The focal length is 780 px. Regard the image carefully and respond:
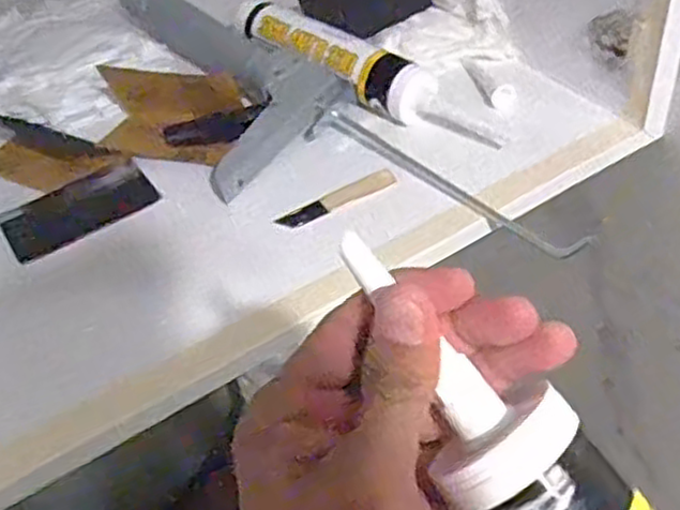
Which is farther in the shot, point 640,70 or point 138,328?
point 640,70

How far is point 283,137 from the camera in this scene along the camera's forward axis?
64.6 centimetres

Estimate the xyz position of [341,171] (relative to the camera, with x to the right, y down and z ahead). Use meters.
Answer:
(0.001, -0.066, 0.623)

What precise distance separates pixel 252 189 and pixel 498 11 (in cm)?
29.5

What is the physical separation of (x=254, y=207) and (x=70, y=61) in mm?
295

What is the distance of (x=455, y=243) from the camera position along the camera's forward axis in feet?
1.914

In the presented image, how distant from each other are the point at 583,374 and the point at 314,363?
78.2cm

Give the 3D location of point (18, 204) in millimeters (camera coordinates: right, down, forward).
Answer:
(-258, -41, 637)

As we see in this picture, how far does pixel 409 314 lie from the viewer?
9.14 inches

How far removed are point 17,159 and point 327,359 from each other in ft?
1.686

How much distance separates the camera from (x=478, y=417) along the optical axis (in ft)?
0.794

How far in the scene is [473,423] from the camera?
24.1cm

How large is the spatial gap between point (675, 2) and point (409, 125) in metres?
0.220

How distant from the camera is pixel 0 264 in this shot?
1.907ft

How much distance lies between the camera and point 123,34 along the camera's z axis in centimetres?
78.7

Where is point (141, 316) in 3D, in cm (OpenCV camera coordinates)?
(-13.6, 4.2, 54.1)

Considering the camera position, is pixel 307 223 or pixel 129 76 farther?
pixel 129 76

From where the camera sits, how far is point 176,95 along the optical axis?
0.662 metres

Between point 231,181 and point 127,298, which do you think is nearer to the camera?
point 127,298

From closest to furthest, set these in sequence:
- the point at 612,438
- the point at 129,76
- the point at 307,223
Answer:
the point at 307,223, the point at 129,76, the point at 612,438

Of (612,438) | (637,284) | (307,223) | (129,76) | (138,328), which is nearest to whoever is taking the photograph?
(138,328)

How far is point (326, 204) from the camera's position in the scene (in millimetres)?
603

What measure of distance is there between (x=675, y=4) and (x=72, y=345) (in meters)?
0.491
